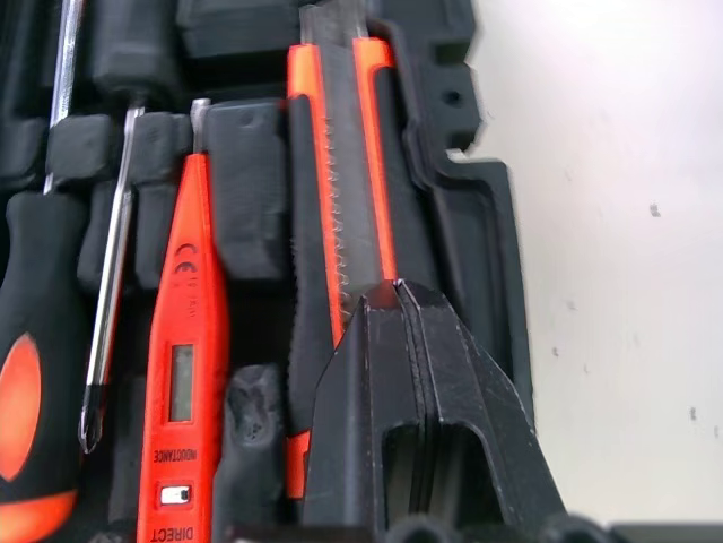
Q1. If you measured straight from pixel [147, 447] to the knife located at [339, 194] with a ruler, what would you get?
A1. 7.4 cm

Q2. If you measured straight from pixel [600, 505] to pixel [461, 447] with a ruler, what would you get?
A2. 7.5 cm

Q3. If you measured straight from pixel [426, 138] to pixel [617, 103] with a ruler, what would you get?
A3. 7.5 cm

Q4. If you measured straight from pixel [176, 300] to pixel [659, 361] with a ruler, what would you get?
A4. 12.5 cm

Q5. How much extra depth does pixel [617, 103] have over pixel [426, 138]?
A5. 3.0 cm

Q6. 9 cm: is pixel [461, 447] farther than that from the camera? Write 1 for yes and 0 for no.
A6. 0

